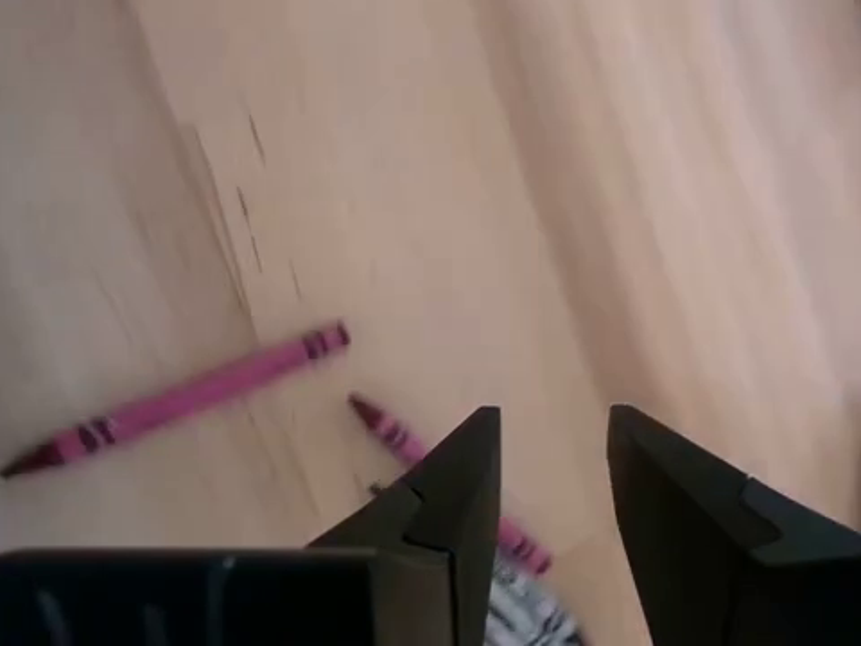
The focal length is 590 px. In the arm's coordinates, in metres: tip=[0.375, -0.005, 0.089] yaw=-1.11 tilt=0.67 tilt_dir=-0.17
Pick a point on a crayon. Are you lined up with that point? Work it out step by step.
Crayon: at (137, 419)
Spot straight below the gripper: (412, 425)
Gap right in the picture ≈ -0.081 m
Gap up in the picture ≈ 0.002 m
Picture right, in the arm's axes = (cos(yaw), sin(yaw)) = (cos(-1.11), sin(-1.11)) = (0.445, -0.896)
Picture up, in the arm's axes = (-sin(yaw), cos(yaw)) = (0.896, 0.445)
Move = gap right * picture right + gap up * picture up = -0.081 * (0.445, -0.896) + 0.002 * (0.896, 0.445) = (-0.034, 0.073) m
Target = tip + move = (0.375, -0.005) + (-0.034, 0.073) = (0.341, 0.068) m
Length of the move = sqrt((-0.034)^2 + 0.073^2) = 0.081 m
Lined up (within 0.02 m)? 0.081 >= 0.02, so no
